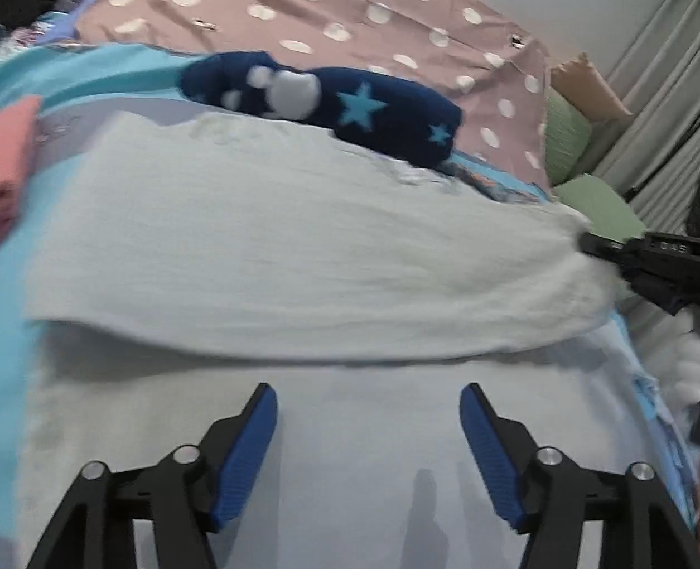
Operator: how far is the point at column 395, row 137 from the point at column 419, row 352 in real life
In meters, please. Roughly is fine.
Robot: 0.28 metres.
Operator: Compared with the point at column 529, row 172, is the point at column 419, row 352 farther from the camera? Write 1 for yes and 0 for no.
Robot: 0
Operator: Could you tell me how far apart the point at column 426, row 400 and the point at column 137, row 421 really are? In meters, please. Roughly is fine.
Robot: 0.13 metres.
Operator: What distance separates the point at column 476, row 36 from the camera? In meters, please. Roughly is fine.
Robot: 0.85 metres.
